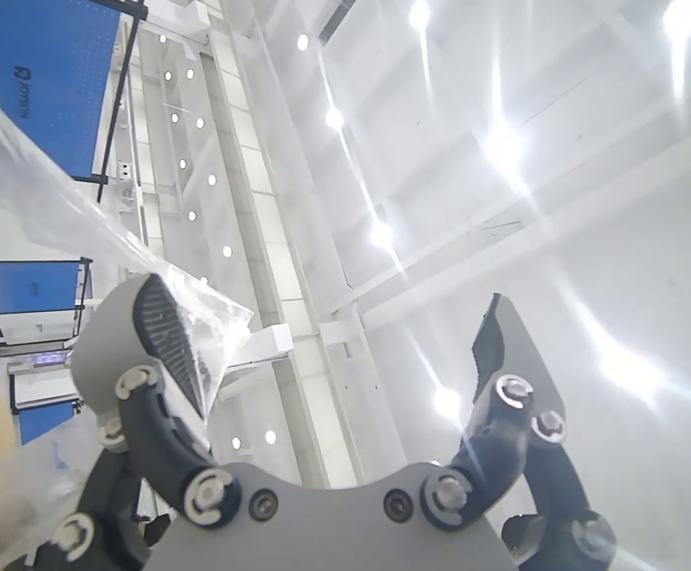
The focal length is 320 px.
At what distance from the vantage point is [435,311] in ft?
18.113

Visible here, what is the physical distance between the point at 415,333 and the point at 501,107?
3655 mm

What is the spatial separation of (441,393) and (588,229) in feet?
10.524

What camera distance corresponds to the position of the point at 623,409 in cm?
421.6

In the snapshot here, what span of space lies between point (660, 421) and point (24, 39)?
7.046 meters

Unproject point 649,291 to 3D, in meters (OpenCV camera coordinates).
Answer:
(3.812, 0.080, 3.928)

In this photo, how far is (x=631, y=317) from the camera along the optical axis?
13.418 ft

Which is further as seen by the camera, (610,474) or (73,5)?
(610,474)

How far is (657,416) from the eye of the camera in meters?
3.992

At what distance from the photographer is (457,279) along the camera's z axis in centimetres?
525.7

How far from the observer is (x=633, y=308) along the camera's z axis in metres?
4.062

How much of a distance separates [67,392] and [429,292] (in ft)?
21.862

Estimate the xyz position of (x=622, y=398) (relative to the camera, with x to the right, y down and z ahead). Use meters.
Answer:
(3.711, 1.513, 4.219)

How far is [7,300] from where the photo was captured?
3.627m

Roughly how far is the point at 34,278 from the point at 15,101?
2.530m

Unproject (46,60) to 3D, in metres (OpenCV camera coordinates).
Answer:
(-1.732, -1.304, 1.632)

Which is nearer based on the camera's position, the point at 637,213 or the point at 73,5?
the point at 73,5

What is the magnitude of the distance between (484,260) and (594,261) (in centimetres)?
139.0

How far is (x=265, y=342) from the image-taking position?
595.7cm

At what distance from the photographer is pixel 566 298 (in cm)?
452.3
